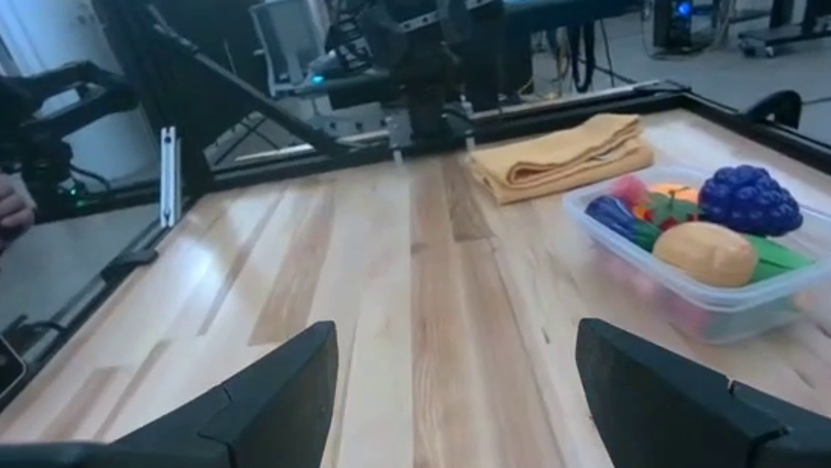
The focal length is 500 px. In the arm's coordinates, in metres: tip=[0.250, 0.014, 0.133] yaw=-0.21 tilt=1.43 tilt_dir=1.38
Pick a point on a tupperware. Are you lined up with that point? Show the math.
Tupperware: pixel (729, 319)
Spot straight below the gripper: below the picture
Error right in the picture ≈ 0.163 m
Error up in the picture ≈ 0.148 m
Picture right, in the arm's axes = (cos(yaw), sin(yaw)) = (cos(-0.21), sin(-0.21)) = (0.978, -0.208)
Picture up, in the arm's axes = (-sin(yaw), cos(yaw)) = (0.208, 0.978)
Move = error right · picture right + error up · picture up = 0.163 · (0.978, -0.208) + 0.148 · (0.208, 0.978) = (0.190, 0.111) m
Goal = tip + move = (0.250, 0.014) + (0.190, 0.111) = (0.440, 0.125) m
Length of the move = √(0.190² + 0.111²) = 0.220 m
Lined up (within 0.02 m)? 0.220 ≥ 0.02, so no
